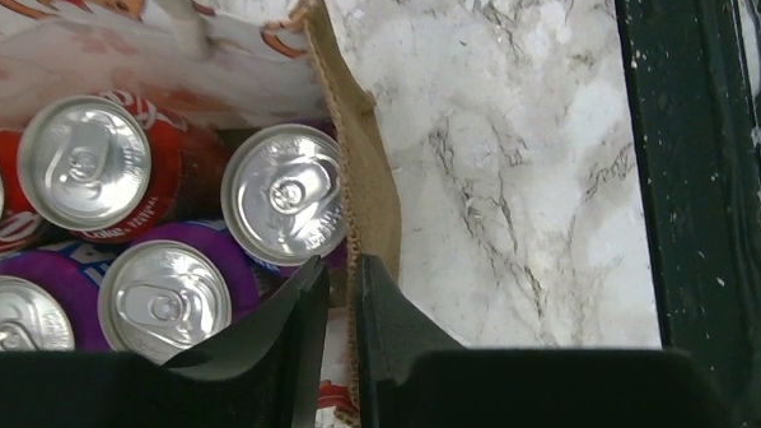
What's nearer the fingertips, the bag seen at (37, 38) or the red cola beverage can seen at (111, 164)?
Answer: the red cola beverage can
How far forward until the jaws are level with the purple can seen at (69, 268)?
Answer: around 3.3cm
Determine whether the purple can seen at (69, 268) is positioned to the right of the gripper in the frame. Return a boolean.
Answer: false
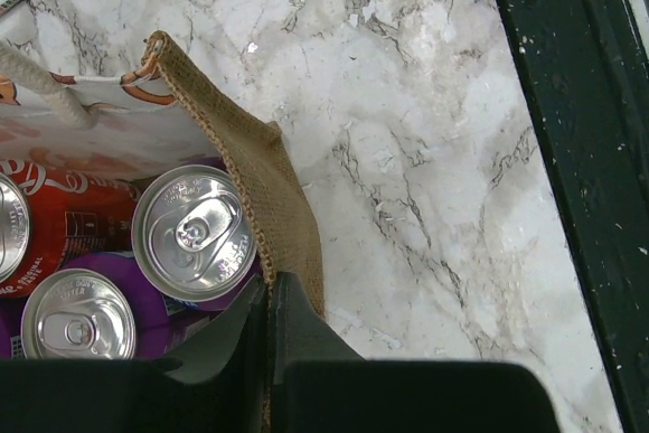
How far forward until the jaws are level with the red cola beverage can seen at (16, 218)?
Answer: around 4.3cm
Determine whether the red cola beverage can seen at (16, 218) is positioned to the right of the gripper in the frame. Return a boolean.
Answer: false
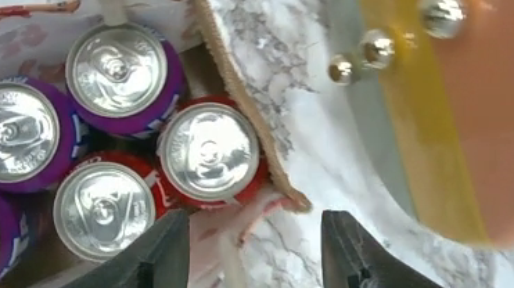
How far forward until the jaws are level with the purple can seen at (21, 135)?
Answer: around 11.2cm
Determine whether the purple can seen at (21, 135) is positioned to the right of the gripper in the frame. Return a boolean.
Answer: false
